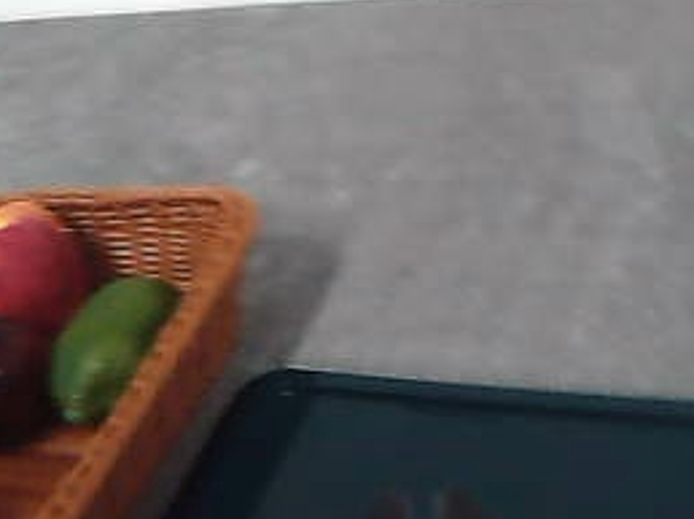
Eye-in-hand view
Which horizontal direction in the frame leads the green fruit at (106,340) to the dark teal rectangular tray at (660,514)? Right
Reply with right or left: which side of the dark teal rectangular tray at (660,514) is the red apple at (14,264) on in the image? Left
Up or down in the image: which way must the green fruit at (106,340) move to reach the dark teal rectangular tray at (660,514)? Down
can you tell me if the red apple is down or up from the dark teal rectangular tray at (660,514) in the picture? Up
